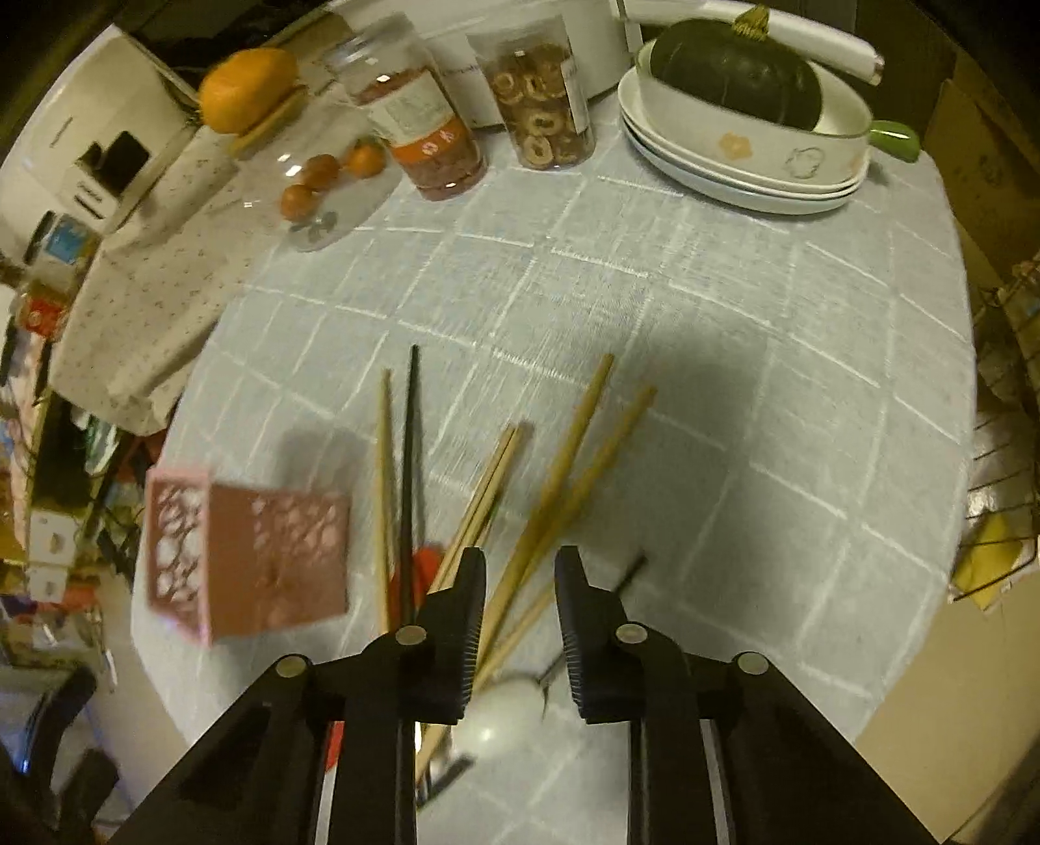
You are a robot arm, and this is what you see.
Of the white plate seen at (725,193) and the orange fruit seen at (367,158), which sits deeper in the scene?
orange fruit
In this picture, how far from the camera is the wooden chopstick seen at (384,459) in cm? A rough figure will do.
21
